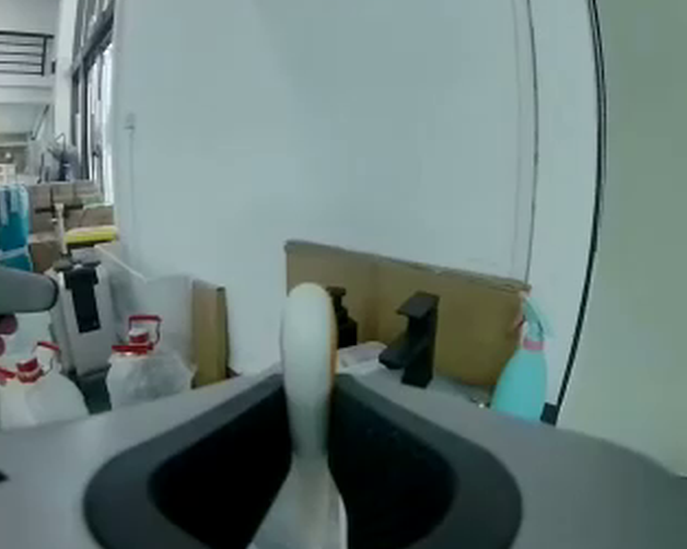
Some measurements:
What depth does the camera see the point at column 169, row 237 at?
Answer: 1.412 metres
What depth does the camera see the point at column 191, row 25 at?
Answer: 0.999 metres
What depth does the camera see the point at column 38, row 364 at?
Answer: 0.711 metres
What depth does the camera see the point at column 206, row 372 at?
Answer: 1.302 metres
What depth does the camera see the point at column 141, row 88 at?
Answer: 1.374 metres
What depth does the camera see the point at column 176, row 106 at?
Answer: 1.164 metres
